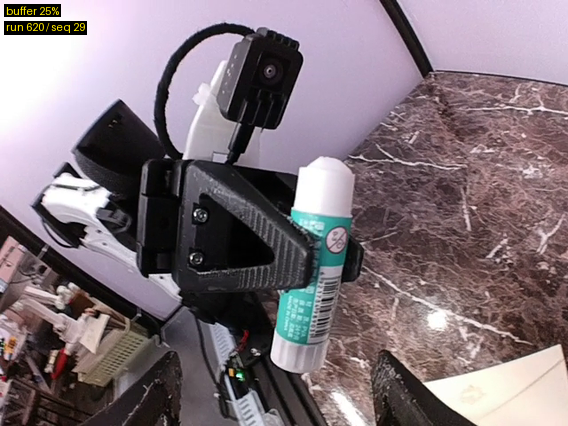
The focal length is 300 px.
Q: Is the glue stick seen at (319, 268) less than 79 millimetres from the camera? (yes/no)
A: No
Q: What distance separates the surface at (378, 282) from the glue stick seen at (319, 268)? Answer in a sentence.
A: That's roughly 358 millimetres.
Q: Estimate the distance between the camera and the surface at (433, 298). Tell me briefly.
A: 350 millimetres.
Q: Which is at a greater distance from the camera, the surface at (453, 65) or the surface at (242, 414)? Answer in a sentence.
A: I'd go with the surface at (453, 65).
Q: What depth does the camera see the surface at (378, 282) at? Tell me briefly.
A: Close to 425 millimetres.
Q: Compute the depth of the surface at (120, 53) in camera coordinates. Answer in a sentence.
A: Its depth is about 475 millimetres.
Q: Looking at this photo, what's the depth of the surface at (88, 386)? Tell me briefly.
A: About 2304 millimetres from the camera.
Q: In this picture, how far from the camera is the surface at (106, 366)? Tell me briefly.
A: Depth: 680 millimetres.
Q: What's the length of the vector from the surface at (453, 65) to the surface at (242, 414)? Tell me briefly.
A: Straight line: 891 millimetres.
